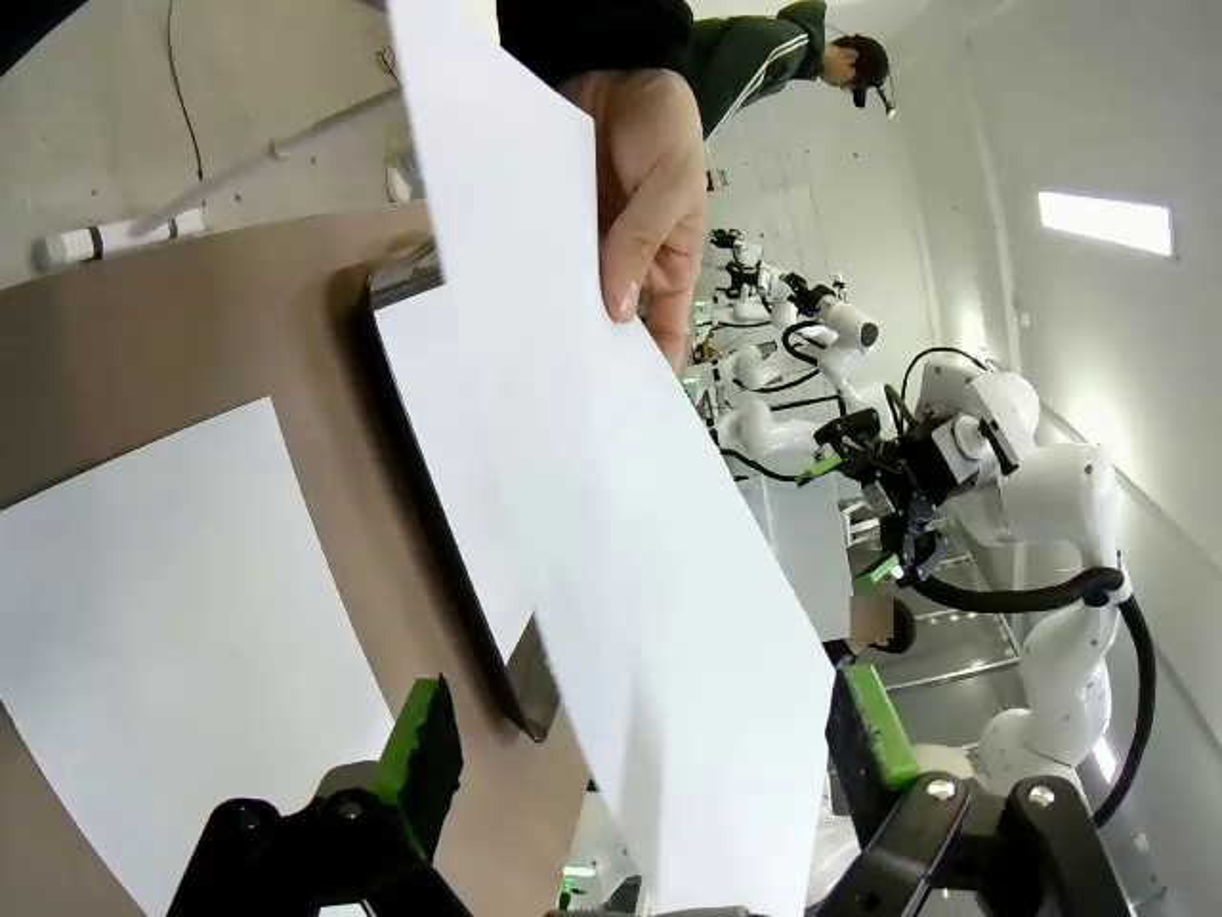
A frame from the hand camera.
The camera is 25.3 cm above the table.
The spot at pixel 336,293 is 0.0 cm above the table.
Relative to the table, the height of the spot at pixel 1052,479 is 50.1 cm.
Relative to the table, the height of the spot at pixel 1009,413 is 44.8 cm.
